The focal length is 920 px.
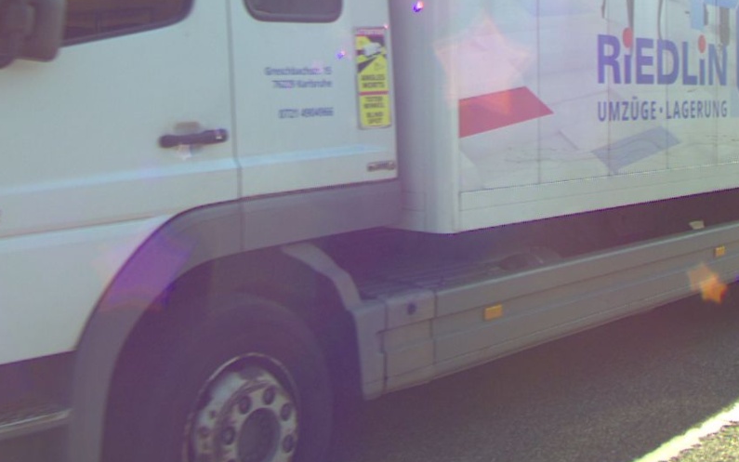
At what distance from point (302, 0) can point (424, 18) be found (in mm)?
637

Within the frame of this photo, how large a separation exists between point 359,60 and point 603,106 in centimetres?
150

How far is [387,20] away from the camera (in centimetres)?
370

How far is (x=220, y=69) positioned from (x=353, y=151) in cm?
63

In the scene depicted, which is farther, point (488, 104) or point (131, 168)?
point (488, 104)

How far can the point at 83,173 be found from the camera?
2618 mm

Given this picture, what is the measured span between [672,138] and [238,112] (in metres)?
2.79

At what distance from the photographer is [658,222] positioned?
6.83m

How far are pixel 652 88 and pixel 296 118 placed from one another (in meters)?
2.28

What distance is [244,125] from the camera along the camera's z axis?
305 cm

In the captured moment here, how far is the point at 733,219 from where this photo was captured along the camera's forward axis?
584 cm

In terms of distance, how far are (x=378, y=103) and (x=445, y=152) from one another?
34 cm

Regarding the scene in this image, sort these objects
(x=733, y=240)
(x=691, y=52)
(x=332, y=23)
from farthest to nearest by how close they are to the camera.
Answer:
1. (x=733, y=240)
2. (x=691, y=52)
3. (x=332, y=23)

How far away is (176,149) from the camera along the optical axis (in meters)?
2.86

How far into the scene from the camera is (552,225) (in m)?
5.71

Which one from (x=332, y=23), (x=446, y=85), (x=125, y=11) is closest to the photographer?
(x=125, y=11)

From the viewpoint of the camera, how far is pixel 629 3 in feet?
15.0

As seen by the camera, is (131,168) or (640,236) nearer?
(131,168)

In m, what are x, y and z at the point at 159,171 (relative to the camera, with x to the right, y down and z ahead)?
(-0.65, -0.17, 2.80)

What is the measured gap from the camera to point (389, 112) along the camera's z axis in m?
3.59

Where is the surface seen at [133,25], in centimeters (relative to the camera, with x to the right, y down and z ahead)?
(-71, -59, 269)

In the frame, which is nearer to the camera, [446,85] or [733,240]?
[446,85]

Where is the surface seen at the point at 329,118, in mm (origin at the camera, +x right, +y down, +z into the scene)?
(-149, -391, 3338)
